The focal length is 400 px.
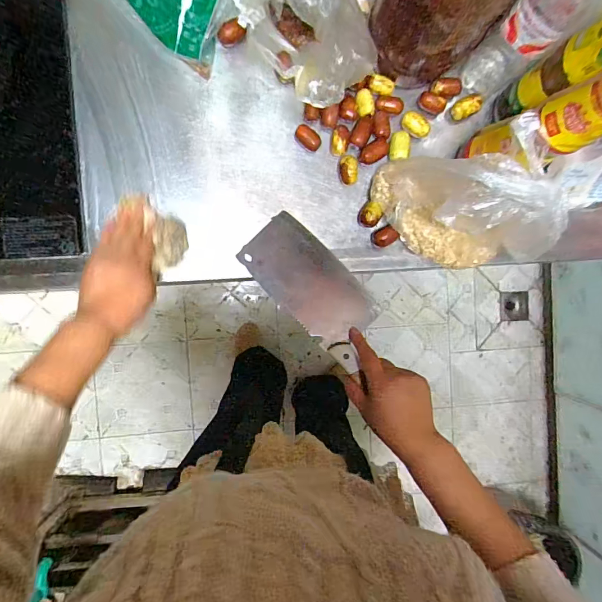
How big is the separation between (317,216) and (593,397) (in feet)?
3.575

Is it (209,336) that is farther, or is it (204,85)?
(209,336)

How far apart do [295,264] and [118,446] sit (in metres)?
1.080

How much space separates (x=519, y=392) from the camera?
55.55 inches

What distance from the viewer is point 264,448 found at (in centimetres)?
45.7

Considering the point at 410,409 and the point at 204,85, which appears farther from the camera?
the point at 204,85

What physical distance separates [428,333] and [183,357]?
824 mm

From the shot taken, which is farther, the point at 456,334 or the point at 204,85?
the point at 456,334

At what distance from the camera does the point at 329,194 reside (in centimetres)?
55.3

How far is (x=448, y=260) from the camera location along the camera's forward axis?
0.554 metres

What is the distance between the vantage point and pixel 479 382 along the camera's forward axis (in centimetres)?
137.7

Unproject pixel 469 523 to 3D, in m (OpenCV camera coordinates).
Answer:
(0.167, 0.220, 0.393)

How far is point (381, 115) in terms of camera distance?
53.8cm

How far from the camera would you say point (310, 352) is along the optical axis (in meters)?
0.533

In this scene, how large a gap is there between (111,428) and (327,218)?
1.105m

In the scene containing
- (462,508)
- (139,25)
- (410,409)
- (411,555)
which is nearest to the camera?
(411,555)

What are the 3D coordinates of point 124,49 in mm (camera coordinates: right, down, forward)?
(-228, -326, 513)

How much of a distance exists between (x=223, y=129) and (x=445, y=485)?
0.510 meters

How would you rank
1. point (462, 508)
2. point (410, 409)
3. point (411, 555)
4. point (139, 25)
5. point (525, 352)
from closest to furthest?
point (411, 555) → point (462, 508) → point (410, 409) → point (139, 25) → point (525, 352)

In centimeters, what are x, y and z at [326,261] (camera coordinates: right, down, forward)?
(3.5, -5.3, 54.0)

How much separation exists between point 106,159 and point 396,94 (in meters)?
0.403

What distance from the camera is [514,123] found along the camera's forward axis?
403 mm

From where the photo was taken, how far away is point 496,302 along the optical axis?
136.0 centimetres
